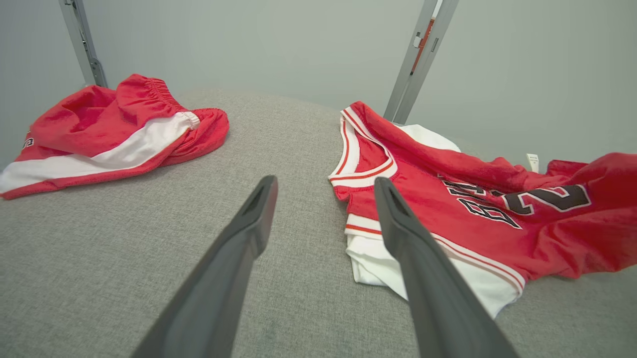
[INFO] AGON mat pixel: no AGON mat in this image
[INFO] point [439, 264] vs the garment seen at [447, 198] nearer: point [439, 264]
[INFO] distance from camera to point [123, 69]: 80.6 cm
